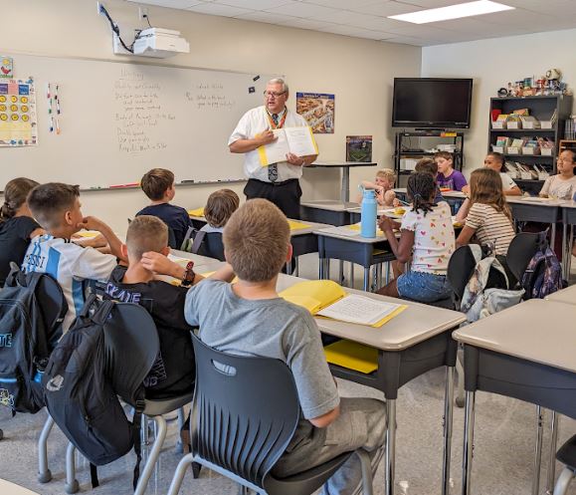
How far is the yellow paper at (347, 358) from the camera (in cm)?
201.8
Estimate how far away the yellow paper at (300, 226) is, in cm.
412.1
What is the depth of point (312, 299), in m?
2.141
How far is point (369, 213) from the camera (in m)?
3.818
